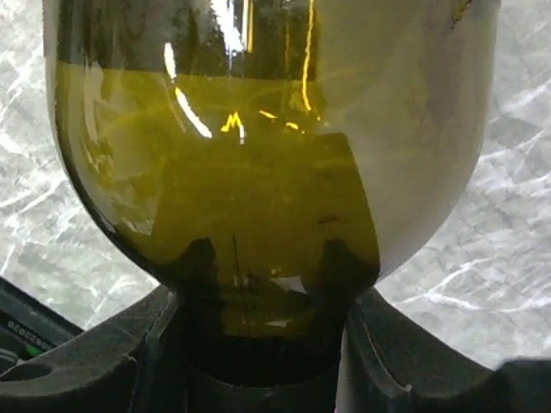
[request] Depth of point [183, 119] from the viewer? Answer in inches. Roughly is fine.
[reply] 3in
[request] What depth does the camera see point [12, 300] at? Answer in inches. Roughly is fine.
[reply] 11in
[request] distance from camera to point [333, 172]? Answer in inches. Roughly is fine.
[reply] 3in
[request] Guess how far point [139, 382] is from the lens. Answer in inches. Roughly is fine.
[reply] 3in
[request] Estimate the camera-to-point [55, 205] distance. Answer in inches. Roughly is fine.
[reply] 10in
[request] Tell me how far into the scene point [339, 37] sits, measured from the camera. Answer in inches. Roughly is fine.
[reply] 3in
